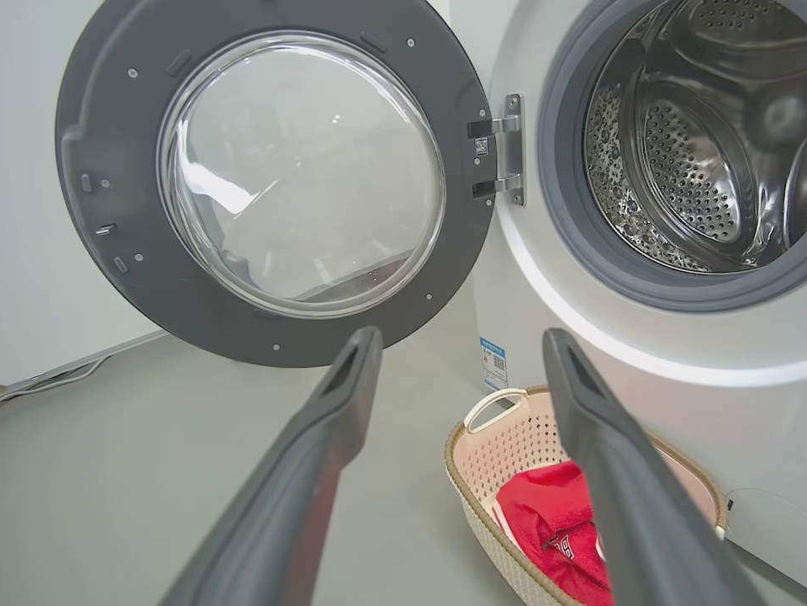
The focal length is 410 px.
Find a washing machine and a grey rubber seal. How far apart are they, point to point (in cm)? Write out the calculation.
Washing machine: pixel (679, 167), depth ≈ 46.2 cm
Grey rubber seal: pixel (149, 39), depth ≈ 36.6 cm
Difference across the image ≈ 54.7 cm
Depth difference = 46.2 − 36.6 = 9.6 cm
Total distance = √(difference across the image² + depth difference²) = √(54.7² + 9.6²) = 55.5 cm
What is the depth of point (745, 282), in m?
0.396
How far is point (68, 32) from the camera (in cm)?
81.1
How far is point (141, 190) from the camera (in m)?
0.406
